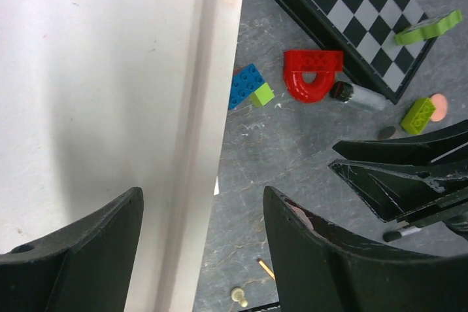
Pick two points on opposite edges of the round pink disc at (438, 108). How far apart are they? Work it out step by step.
Physical span ≈ 5.3 cm
Edge pixels: (438, 93), (438, 121)
Span in the image = 121 − 93 = 28 px
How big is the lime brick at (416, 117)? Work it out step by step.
Physical span ≈ 7.5 cm
Edge pixels: (407, 132), (430, 99)
Span in the image = √((430 − 407)² + (132 − 99)²) = 40 px
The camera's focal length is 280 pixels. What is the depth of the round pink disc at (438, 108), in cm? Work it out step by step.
Distance = focal length × physical span ÷ span in the image = 280 × 5.3 ÷ 28 = 53.0 cm
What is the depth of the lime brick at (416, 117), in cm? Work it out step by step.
Distance = focal length × physical span ÷ span in the image = 280 × 7.5 ÷ 40 = 52.5 cm
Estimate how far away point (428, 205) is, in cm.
25.6
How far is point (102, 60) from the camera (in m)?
0.154
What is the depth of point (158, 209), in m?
0.166
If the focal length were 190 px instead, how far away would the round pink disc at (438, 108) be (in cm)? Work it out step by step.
Distance = focal length × physical span ÷ span in the image = 190 × 5.3 ÷ 28 = 36.0 cm
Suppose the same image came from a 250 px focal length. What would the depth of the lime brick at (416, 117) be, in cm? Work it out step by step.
Distance = focal length × physical span ÷ span in the image = 250 × 7.5 ÷ 40 = 46.9 cm
